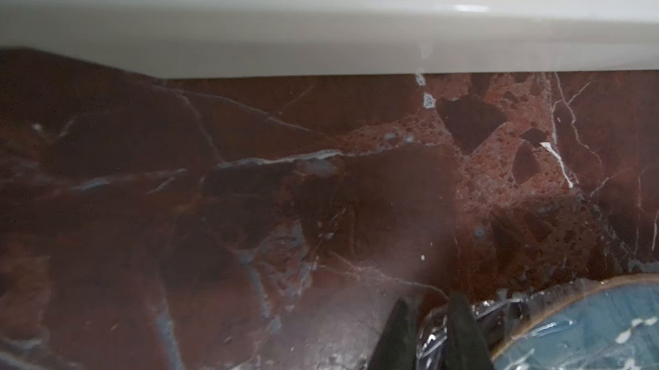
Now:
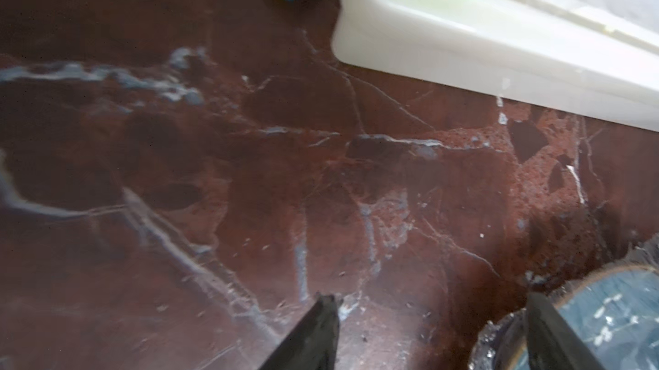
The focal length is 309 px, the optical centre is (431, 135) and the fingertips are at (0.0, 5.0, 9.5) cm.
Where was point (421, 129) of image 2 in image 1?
[307, 139]
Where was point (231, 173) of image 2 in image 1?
[46, 247]
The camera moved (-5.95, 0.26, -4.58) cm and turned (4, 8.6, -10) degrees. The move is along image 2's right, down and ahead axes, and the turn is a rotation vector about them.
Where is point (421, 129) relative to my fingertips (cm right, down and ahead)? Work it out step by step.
In image 1: (307, 139)
Lens distortion: small
With the camera's turn undone = (307, 139) rotated by (-4, -8.6, 10) degrees = (249, 134)
Parallax in x = 249 - 421 = -172 px
Pixels from centre = 249 - 431 = -182 px
Depth = (focal length * move right - pixels from centre * move ahead) / parallax = (309 * (-5.95) - (-182) * (-4.58)) / (-172) = (-1838.55 - 833.56) / (-172) = -2672.11 / (-172) = 15.5 cm
Right of the camera = (x - centre x) * depth / focal length = (421 - 431) * 15.5 / 309 = -0.5 cm
Down from the camera = (y - centre y) * depth / focal length = (129 - 135) * 15.5 / 309 = -0.3 cm
Offset = (right, down, depth) - fingertips = (-0.5, -0.3, 15.5) - (0.0, 5.0, 9.5) = (-0.5, -5.3, 6.0) cm
Between the fingers? no
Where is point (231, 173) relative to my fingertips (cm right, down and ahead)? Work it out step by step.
In image 1: (46, 247)
Lens distortion: small
With the camera's turn undone = (46, 247) rotated by (-4, -8.6, 10) degrees = (-136, 211)
Parallax in x = -136 - 231 = -367 px
Pixels from centre = -136 - 431 = -567 px
Depth = (focal length * move right - pixels from centre * move ahead) / parallax = (309 * (-5.95) - (-567) * (-4.58)) / (-367) = (-1838.55 - 2596.86) / (-367) = -4435.41 / (-367) = 12.1 cm
Right of the camera = (x - centre x) * depth / focal length = (231 - 431) * 12.1 / 309 = -7.8 cm
Down from the camera = (y - centre y) * depth / focal length = (173 - 135) * 12.1 / 309 = 1.5 cm
Offset = (right, down, depth) - fingertips = (-7.8, 1.5, 12.1) - (0.0, 5.0, 9.5) = (-7.8, -3.5, 2.6) cm
Between the fingers? no
